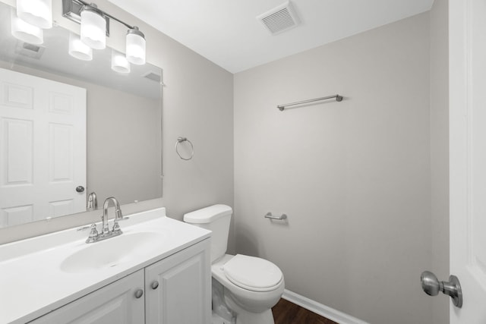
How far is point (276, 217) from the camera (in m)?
1.870
